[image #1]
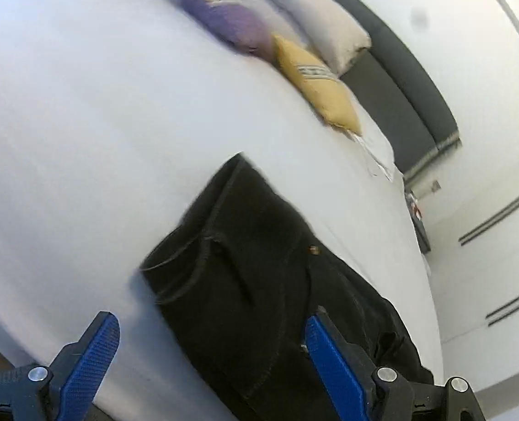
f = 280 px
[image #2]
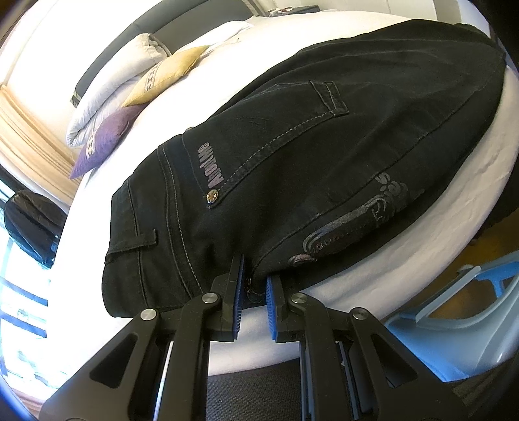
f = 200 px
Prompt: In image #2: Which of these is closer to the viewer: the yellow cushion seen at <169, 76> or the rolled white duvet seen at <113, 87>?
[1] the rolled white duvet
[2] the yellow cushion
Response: 2

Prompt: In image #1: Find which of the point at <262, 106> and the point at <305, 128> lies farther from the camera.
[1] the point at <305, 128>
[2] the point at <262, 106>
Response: 1

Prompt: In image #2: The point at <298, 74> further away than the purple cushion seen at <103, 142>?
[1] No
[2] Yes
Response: 1

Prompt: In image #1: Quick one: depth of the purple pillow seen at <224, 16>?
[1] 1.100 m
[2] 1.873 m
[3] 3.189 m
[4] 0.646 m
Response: 4

